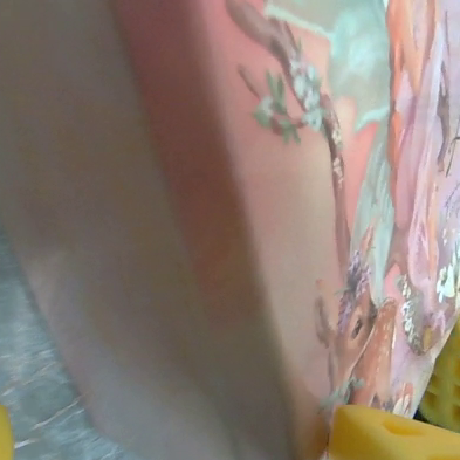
Q: What lateral offset separates the glossy pink illustrated box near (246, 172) from the gripper's fingertips in mm?
A: right by 10mm
Q: Find how much the glossy pink illustrated box is above or below the end effector axis, per the wrist camera. Give it in mm.
A: up by 55mm
